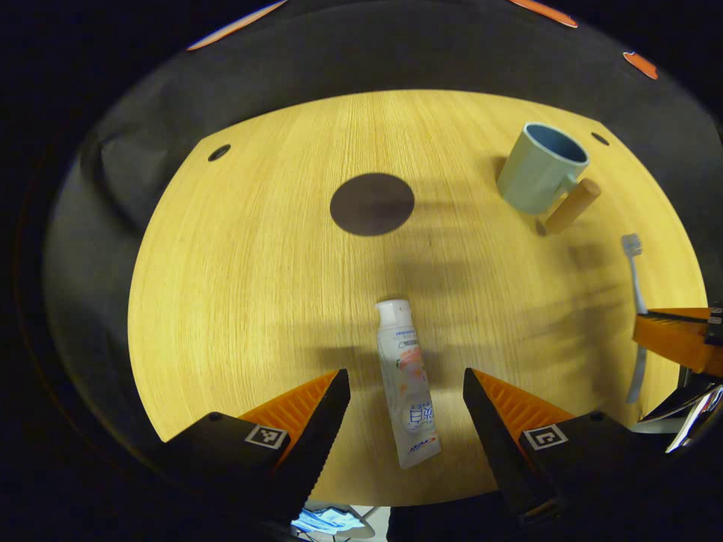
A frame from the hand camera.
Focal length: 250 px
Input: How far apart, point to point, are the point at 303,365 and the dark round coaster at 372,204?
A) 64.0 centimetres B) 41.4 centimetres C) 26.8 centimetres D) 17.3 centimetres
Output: D
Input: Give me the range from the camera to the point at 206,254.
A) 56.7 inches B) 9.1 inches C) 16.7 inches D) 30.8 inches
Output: B
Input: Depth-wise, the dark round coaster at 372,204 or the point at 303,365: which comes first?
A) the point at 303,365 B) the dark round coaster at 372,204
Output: A
